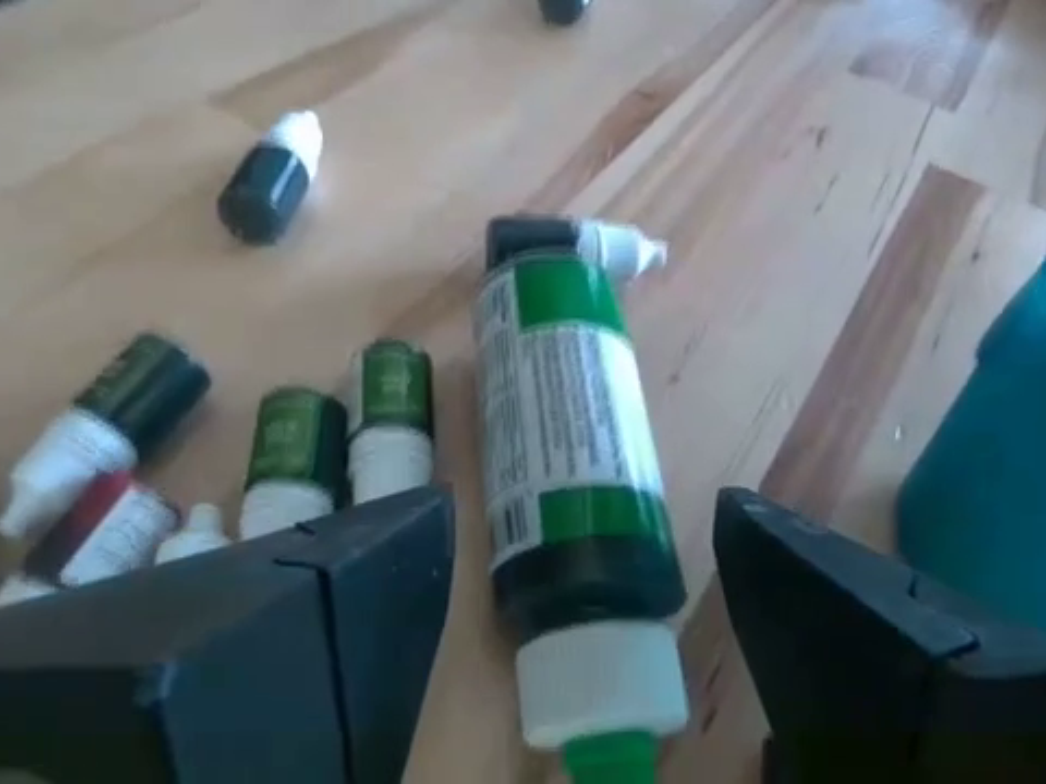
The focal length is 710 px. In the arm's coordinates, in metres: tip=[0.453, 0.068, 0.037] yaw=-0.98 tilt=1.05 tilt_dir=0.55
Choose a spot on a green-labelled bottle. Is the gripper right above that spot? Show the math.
Green-labelled bottle: at (569, 469)
Where the gripper would land: (588, 540)
Gap right in the picture ≈ -0.002 m
Gap up in the picture ≈ 0.013 m
Picture right, in the arm's axes = (cos(yaw), sin(yaw)) = (cos(-0.98), sin(-0.98)) = (0.557, -0.830)
Picture up, in the arm's axes = (-sin(yaw), cos(yaw)) = (0.830, 0.557)
Move = gap right × picture right + gap up × picture up = -0.002 × (0.557, -0.830) + 0.013 × (0.830, 0.557) = (0.010, 0.009) m
New position = tip + move = (0.453, 0.068) + (0.010, 0.009) = (0.463, 0.077) m
Length of the move = √(0.010² + 0.009²) = 0.013 m
Lined up (within 0.02 m)? 0.013 < 0.02, so yes
